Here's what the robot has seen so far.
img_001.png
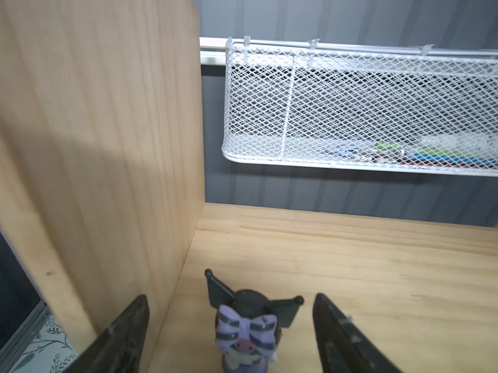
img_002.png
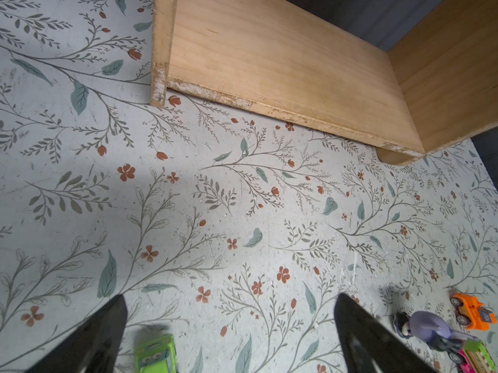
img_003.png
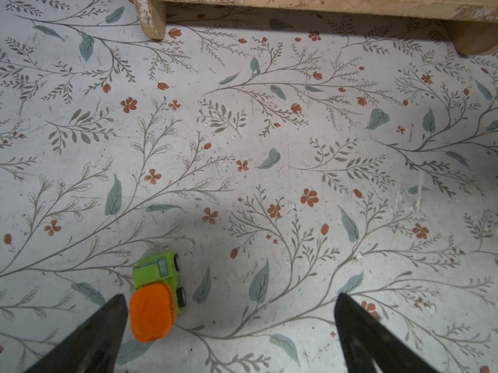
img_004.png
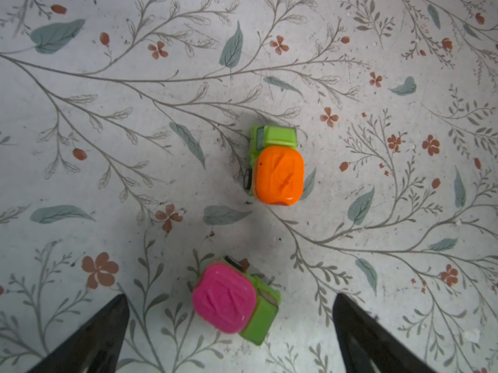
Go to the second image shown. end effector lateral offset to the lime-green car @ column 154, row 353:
Left 2.2 inches
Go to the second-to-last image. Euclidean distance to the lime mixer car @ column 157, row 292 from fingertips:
2.4 inches
